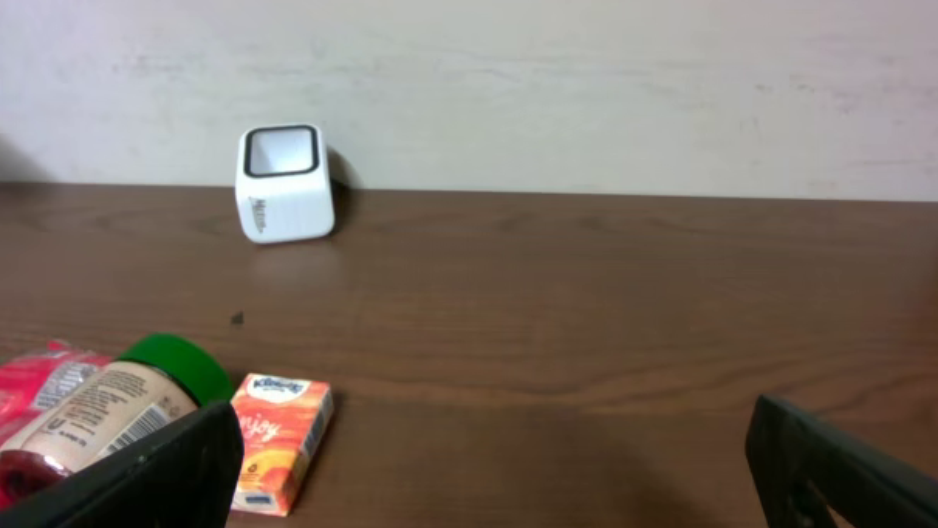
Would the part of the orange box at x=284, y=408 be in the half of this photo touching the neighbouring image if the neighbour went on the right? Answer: no
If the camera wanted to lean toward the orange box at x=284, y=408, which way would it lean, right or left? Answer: left
